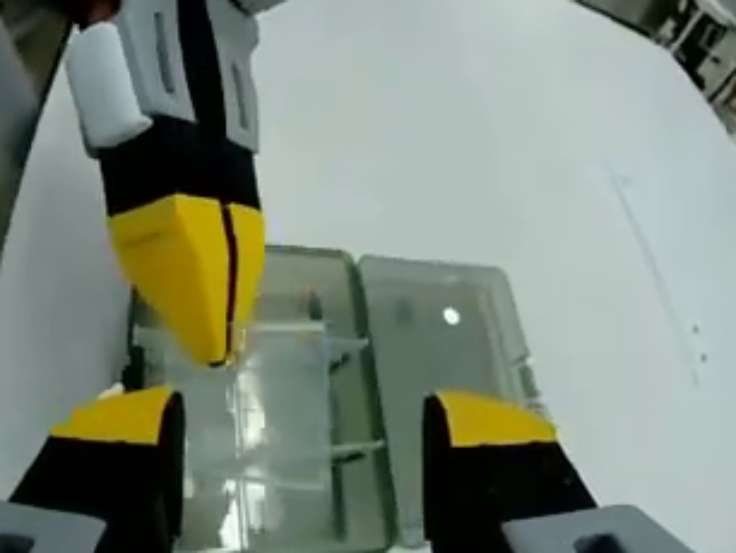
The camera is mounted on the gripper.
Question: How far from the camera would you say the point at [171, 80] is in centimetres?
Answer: 12.5

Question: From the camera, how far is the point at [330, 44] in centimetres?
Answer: 44.6

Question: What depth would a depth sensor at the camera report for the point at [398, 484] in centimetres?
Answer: 24.3

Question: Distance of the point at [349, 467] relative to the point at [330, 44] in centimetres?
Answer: 37.5

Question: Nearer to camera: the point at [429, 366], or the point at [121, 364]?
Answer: point at [121, 364]

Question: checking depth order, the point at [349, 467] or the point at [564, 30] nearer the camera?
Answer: point at [349, 467]

